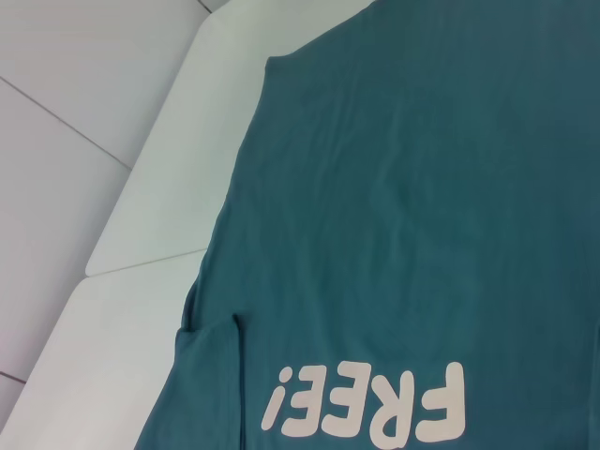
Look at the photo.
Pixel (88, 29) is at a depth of 976 millimeters.
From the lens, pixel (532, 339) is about 333 millimeters away.
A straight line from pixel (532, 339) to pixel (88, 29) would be 909 millimeters long.
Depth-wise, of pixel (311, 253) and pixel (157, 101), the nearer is pixel (311, 253).
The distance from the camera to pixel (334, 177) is 559 millimeters.
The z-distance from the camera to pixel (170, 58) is 1092 millimeters.
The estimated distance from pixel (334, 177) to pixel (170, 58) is 664 millimeters.
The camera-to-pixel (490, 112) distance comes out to 456 millimeters.
